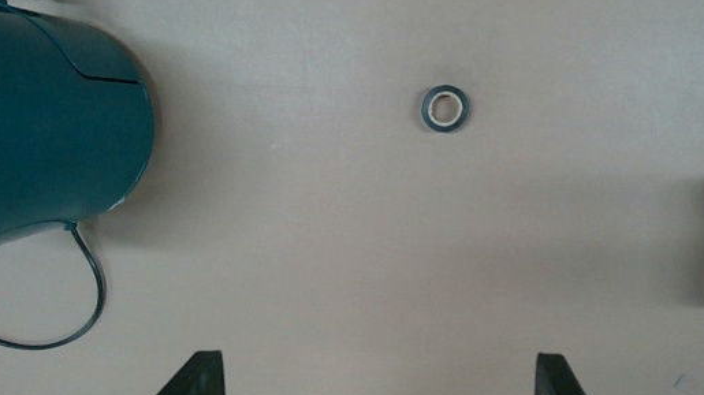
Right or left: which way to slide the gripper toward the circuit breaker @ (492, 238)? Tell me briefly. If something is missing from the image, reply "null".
null

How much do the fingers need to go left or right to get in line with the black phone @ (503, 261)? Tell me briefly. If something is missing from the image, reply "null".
null

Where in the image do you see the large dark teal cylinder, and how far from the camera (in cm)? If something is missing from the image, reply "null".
(47, 148), 43.4 cm

